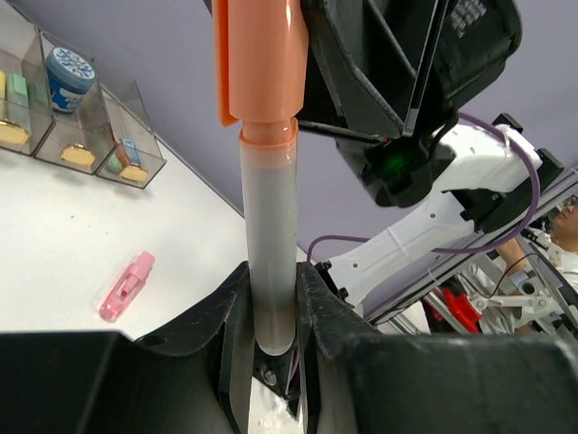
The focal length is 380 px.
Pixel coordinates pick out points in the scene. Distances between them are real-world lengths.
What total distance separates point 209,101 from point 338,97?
2.227ft

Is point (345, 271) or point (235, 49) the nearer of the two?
point (235, 49)

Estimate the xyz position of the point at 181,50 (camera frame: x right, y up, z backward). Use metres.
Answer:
(-0.201, 0.310, -0.713)

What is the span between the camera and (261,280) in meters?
0.11

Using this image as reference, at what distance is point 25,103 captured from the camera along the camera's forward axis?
50.4 centimetres

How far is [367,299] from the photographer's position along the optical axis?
2.870ft

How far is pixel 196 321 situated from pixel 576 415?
0.07m

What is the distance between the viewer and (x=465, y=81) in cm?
23.5

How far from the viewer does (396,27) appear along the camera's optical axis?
14.1 cm

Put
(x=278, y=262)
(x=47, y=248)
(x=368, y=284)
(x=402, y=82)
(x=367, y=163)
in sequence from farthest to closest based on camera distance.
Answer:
(x=368, y=284) > (x=47, y=248) > (x=367, y=163) > (x=402, y=82) > (x=278, y=262)

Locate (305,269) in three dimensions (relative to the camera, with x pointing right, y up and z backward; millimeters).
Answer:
(6, -18, -129)

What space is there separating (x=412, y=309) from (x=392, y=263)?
0.75m

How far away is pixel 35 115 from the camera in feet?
1.44

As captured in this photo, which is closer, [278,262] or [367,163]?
[278,262]

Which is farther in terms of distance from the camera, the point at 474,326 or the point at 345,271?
the point at 474,326

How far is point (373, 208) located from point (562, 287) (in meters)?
0.36

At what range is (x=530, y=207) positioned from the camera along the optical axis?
42.2 centimetres

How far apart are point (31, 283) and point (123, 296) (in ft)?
0.30

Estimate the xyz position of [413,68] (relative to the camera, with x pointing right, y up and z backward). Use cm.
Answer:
(4.7, 5.6, -14.2)

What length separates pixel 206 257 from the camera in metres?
0.60

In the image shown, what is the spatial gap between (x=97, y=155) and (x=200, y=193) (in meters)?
0.23

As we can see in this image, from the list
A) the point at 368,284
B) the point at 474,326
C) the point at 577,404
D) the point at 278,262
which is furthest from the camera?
the point at 474,326

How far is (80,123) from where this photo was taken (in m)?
0.58
